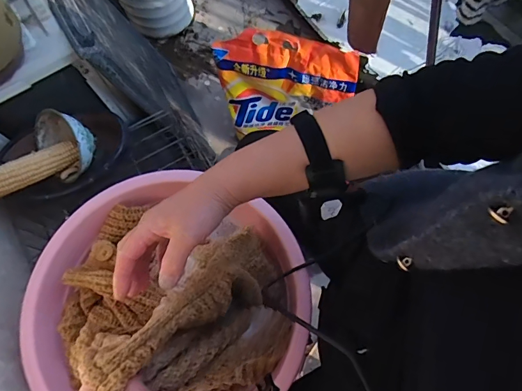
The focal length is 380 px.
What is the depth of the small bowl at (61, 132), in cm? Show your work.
Edges: (40, 113), (87, 170)
Real span ~ 12.2 cm
Span in the image = sqrt((87 - 40)**2 + (170 - 113)**2) = 74 px
Distance = focal length * real span / span in the image = 380 * 12.2 / 74 = 62.6 cm
